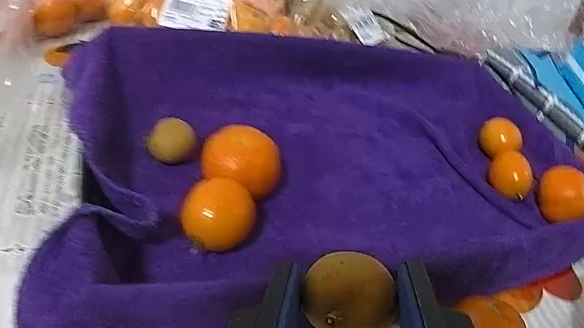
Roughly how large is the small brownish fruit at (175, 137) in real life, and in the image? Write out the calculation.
Real size ≈ 2.5 cm
Endpoints: (159, 161), (186, 122)
Apparent size = √((186 - 159)² + (161 - 122)²) = 47 px
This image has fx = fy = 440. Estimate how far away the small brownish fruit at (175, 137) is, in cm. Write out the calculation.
Depth = focal length × real size / apparent size = 440 × 2.5 / 47 = 23.4 cm
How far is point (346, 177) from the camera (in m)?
0.264
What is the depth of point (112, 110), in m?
0.219
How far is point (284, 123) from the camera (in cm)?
28.7
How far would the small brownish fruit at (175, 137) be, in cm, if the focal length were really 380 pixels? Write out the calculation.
Depth = focal length × real size / apparent size = 380 × 2.5 / 47 = 20.2 cm
